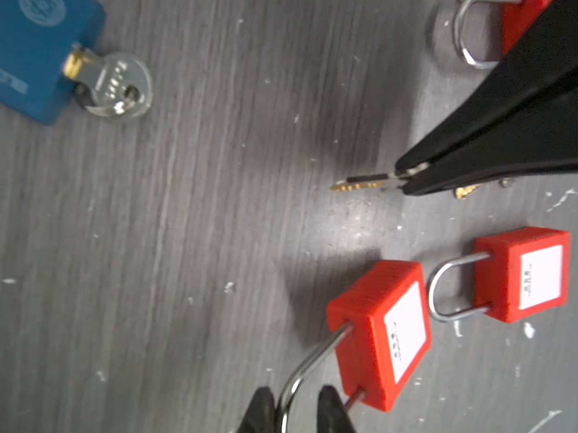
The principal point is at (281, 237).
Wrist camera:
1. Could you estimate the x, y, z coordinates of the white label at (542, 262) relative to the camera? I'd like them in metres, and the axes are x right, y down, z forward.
(0.125, 0.017, 0.159)
